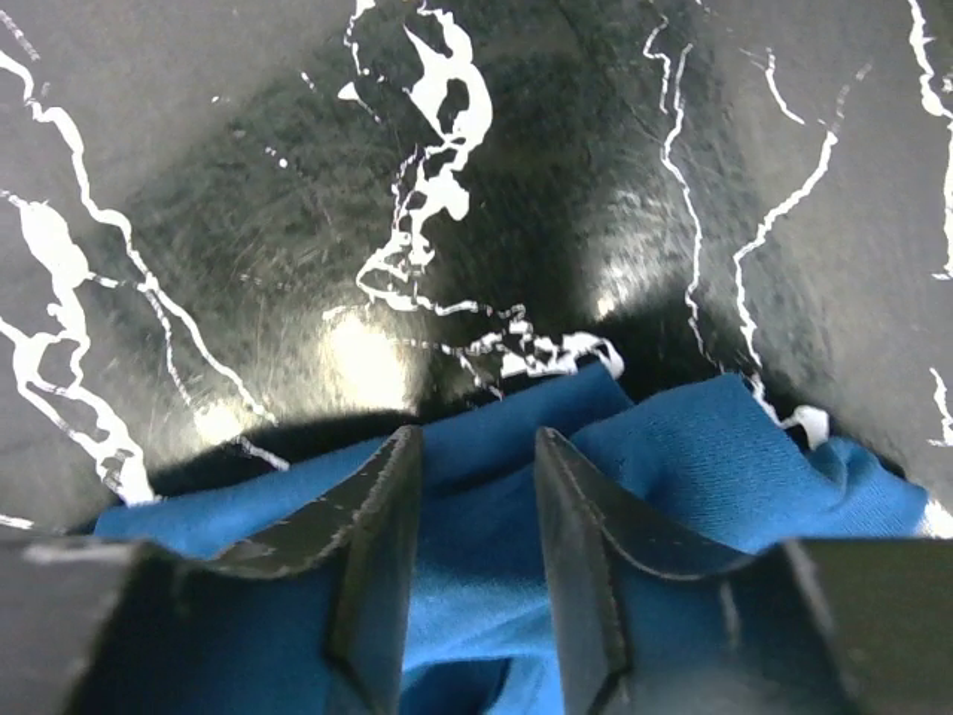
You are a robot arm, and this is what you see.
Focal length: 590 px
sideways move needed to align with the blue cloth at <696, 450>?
Right: 0.052 m

